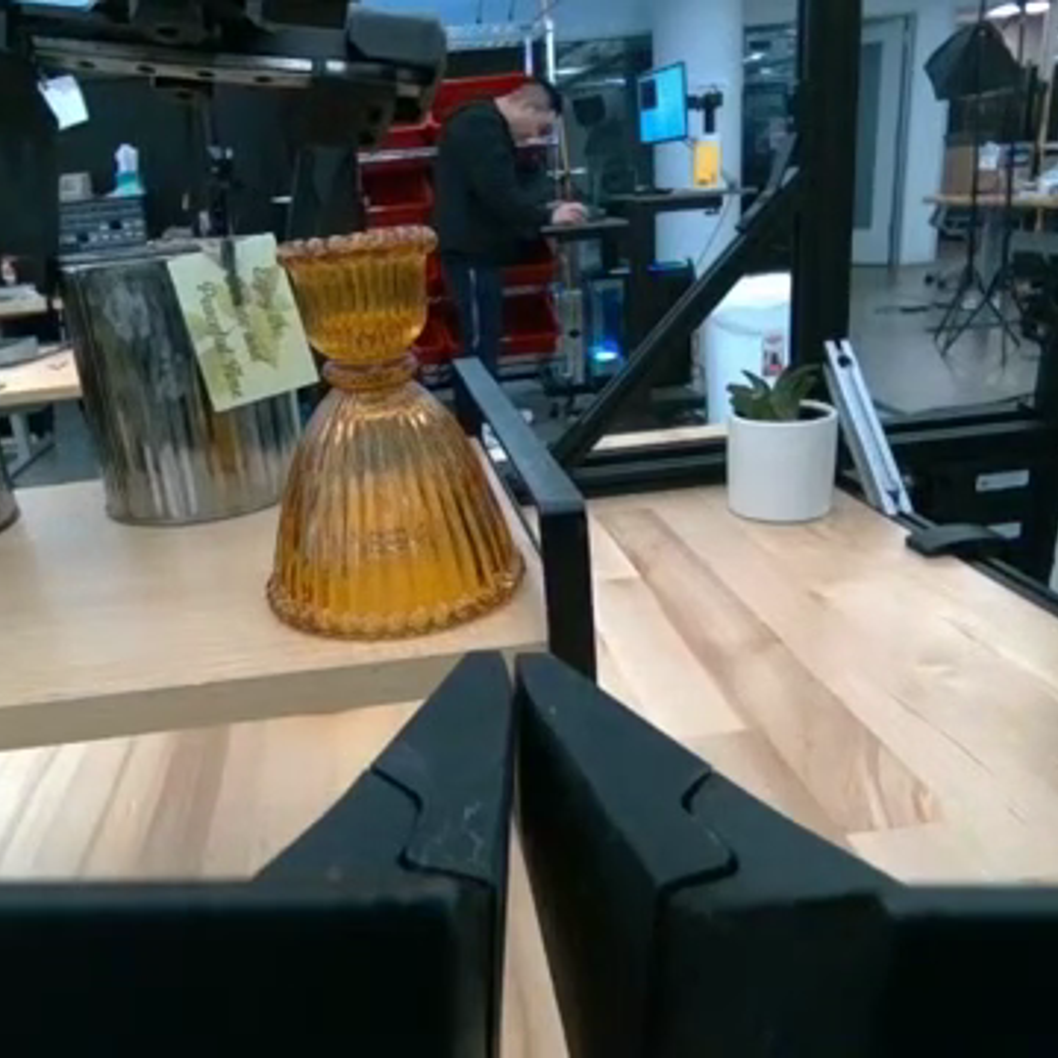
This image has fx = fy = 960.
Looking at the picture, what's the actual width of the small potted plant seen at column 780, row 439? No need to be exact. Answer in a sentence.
A grasp on the small potted plant seen at column 780, row 439 requires a jaw opening of about 0.07m.
